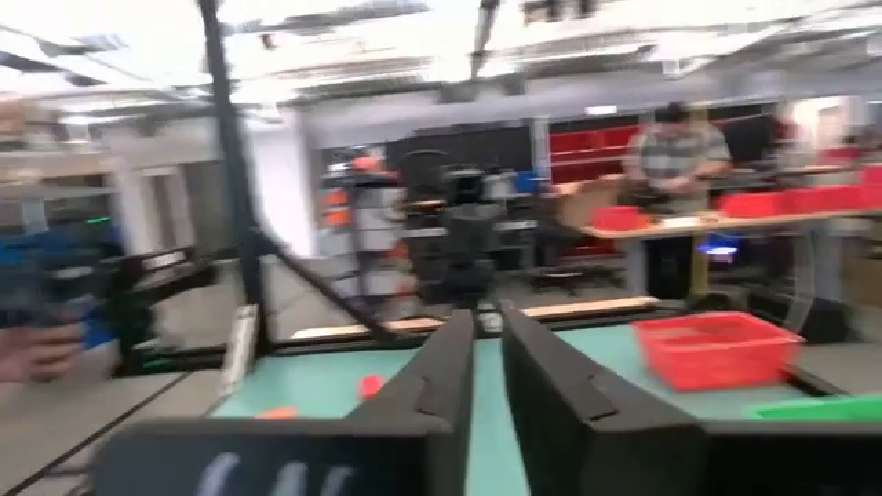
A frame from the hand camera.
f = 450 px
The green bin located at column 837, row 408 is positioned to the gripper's right.
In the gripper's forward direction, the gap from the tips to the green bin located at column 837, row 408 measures 0.201 m.
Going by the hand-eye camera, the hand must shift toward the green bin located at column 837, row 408 down.
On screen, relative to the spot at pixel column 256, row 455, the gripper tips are higher.
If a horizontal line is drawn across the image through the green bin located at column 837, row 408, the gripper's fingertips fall above it.
